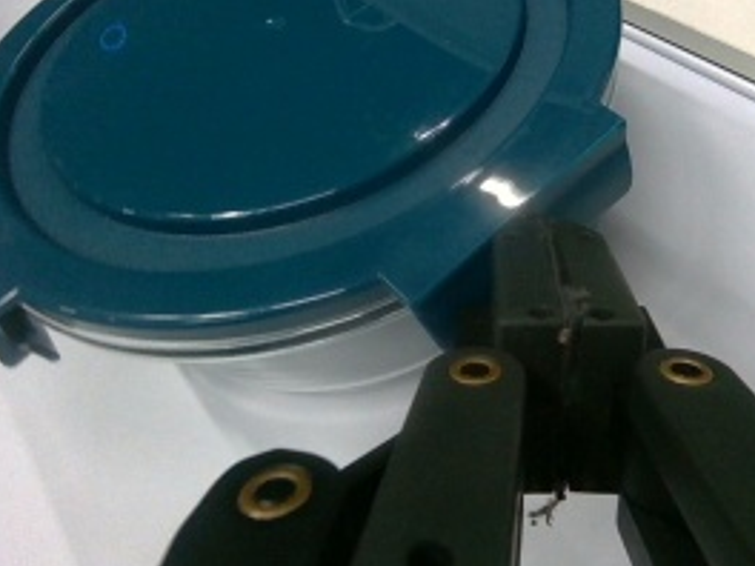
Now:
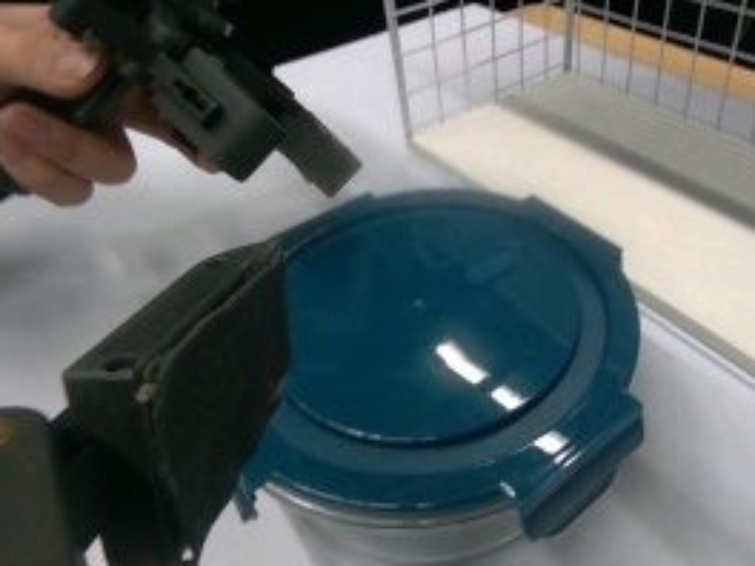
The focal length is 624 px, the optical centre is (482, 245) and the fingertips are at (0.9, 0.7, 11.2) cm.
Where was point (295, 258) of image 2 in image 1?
out of view
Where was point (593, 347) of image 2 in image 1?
[544, 49]
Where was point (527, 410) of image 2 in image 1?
[434, 151]
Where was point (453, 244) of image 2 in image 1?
out of view
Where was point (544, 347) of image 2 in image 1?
[465, 57]
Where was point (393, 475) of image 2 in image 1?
[221, 272]
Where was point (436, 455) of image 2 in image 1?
[290, 235]
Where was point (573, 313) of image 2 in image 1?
[513, 4]
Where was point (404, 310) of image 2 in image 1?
[250, 33]
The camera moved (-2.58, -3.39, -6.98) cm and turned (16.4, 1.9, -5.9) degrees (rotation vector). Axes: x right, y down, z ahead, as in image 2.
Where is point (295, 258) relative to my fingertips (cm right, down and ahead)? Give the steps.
In image 1: out of view, so can't triangulate
Depth ≈ 23.7 cm
Right of the camera = (x − centre x) × depth / focal length = (295 − 482) × 23.7 / 624 = -7.1 cm
Down from the camera = (y − centre y) × depth / focal length = (258 − 245) × 23.7 / 624 = 0.5 cm
Offset = (right, down, depth) − fingertips = (-7.1, 0.5, 23.7) − (0.9, 0.7, 11.2) = (-8.0, -0.2, 12.5) cm
If I closed now, would that point be between the fingertips? no
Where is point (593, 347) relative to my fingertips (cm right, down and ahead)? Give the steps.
In image 1: (544, 49)
Lens distortion: small
Without the rotation = (544, 49) rotated by (-16.4, -1.9, 5.9) degrees = (531, 240)
Disparity in y = 240 − 347 = -107 px
Pixels from centre = 240 − 245 = -5 px
Depth = (focal length × move down − pixels from centre × move ahead) / disparity = (624 × (-3.39) − (-5) × (-6.98)) / (-107) = (-2115.36 − 34.9) / (-107) = -2150.26 / (-107) = 20.1 cm
Right of the camera = (x − centre x) × depth / focal length = (593 − 482) × 20.1 / 624 = 3.6 cm
Down from the camera = (y − centre y) × depth / focal length = (347 − 245) × 20.1 / 624 = 3.3 cm
Offset = (right, down, depth) − fingertips = (3.6, 3.3, 20.1) − (0.9, 0.7, 11.2) = (2.7, 2.6, 8.9) cm
If I closed now, would that point be between the fingertips? no
